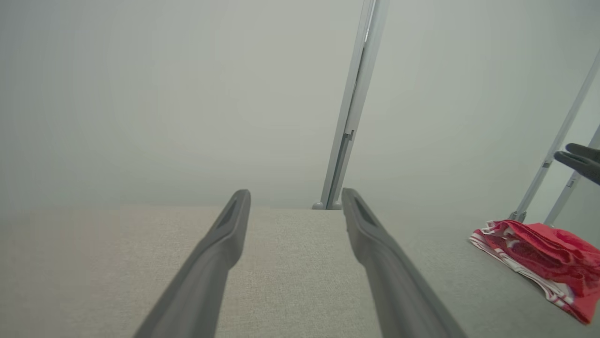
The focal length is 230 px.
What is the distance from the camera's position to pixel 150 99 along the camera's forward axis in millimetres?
564

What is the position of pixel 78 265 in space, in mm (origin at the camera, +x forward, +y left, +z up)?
(263, 260, -101)

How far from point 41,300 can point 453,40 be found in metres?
1.033

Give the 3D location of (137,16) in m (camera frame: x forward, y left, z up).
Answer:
(0.490, 0.354, 0.358)

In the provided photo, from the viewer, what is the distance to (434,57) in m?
0.700

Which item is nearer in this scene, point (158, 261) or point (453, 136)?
point (158, 261)

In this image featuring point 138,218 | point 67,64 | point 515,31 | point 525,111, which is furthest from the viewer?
point 525,111

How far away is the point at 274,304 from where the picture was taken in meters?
0.253

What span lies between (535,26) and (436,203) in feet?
2.274

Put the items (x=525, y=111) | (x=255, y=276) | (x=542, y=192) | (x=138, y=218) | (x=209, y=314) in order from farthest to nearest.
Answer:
(x=542, y=192) > (x=525, y=111) > (x=138, y=218) > (x=255, y=276) > (x=209, y=314)

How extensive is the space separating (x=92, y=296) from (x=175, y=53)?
0.527 meters

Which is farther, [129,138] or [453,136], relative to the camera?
[453,136]

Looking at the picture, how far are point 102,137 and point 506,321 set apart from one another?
33.79 inches

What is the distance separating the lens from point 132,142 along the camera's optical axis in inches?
23.31

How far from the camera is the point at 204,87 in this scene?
1.922ft

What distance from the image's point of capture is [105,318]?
21.1 centimetres

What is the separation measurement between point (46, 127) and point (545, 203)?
1.842 meters

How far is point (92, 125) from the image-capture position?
0.552m

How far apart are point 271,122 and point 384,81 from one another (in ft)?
1.219

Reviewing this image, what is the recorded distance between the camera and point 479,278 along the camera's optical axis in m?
0.345

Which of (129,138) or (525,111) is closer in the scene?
(129,138)

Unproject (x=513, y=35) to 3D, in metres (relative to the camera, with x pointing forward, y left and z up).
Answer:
(0.717, -0.708, 0.474)

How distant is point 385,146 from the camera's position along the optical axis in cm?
79.6
